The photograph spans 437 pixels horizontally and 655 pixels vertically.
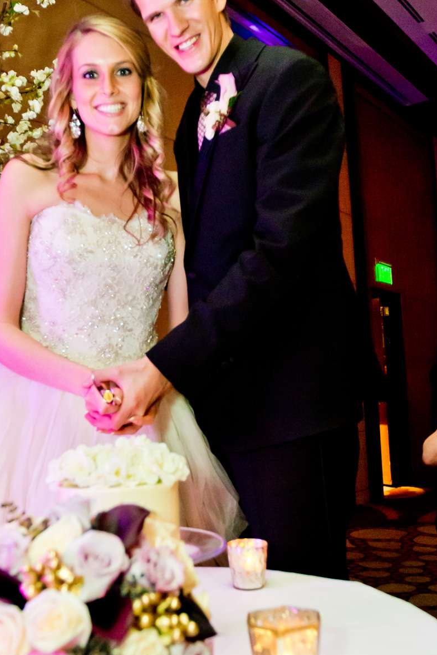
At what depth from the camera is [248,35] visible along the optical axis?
621 cm

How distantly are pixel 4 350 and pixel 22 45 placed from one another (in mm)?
2311

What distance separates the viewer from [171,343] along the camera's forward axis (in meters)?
1.53

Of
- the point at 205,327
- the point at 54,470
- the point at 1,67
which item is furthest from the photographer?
the point at 1,67

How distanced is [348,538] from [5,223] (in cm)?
486

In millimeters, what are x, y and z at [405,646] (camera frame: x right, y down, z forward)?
(235, 407, 987)

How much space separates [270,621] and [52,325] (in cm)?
129

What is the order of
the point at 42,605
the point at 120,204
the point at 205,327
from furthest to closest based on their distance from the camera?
the point at 120,204 → the point at 205,327 → the point at 42,605

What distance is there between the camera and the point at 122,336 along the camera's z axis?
2000mm

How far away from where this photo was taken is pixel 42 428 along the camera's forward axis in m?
1.83

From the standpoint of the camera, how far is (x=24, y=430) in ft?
6.00

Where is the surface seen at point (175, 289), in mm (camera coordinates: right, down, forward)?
(-128, -111, 2157)

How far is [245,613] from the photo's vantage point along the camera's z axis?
1130 millimetres

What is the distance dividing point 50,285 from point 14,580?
133cm

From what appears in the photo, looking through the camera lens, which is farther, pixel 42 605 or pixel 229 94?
pixel 229 94

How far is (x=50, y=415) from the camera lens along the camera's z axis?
6.05 feet

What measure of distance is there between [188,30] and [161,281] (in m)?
0.68

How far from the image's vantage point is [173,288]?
85.1 inches

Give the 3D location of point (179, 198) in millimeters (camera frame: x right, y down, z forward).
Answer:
(-114, -367, 2103)

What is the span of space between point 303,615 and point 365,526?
579cm

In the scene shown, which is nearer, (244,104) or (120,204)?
(244,104)

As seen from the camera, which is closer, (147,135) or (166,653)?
(166,653)

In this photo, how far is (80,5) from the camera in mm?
4042
